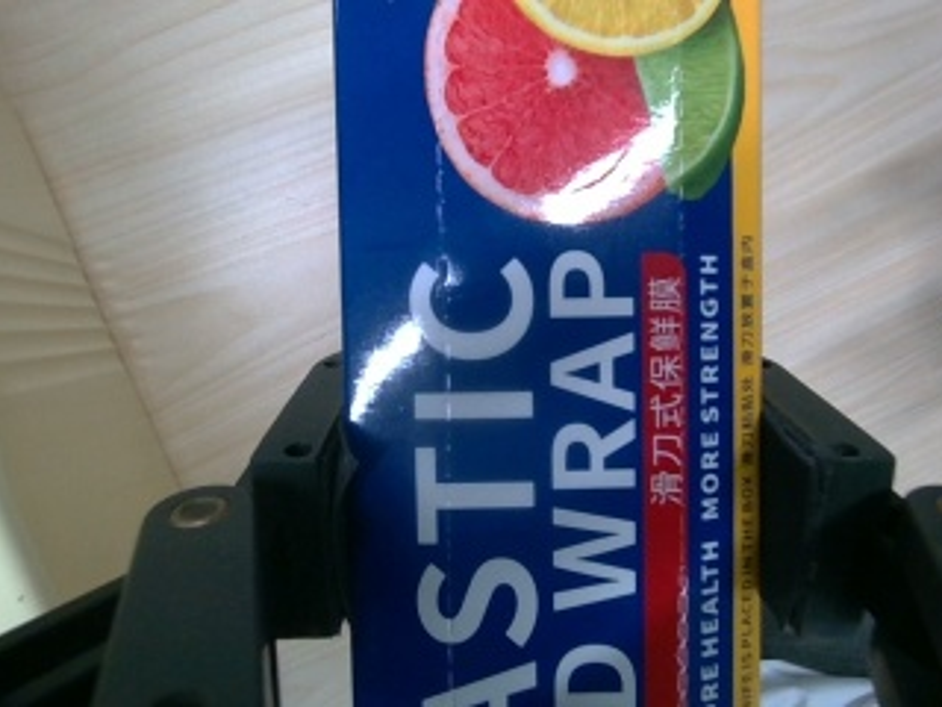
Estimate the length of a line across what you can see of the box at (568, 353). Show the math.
True size ≈ 5.3 cm
Edges: (345, 353), (758, 353)
Apparent size = 758 - 345 = 413 px
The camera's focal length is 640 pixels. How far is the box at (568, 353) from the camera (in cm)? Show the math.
Depth = focal length · true size / apparent size = 640 · 5.3 / 413 = 8.2 cm
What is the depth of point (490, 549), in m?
0.082
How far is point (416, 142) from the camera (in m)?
0.081
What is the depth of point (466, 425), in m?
0.081
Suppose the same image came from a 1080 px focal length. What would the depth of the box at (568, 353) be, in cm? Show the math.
Depth = focal length · true size / apparent size = 1080 · 5.3 / 413 = 13.9 cm
